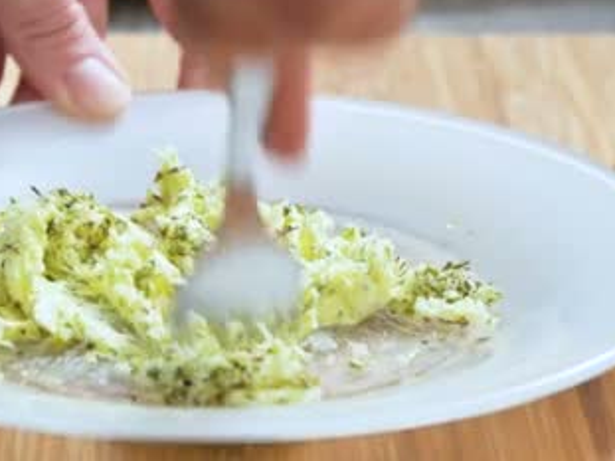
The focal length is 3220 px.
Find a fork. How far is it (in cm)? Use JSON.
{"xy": [242, 230], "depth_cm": 88.5}
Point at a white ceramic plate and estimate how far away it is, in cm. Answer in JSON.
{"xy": [358, 165], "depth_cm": 101.2}
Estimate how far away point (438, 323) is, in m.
0.905
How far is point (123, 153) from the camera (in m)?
1.020
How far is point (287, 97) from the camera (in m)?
0.742
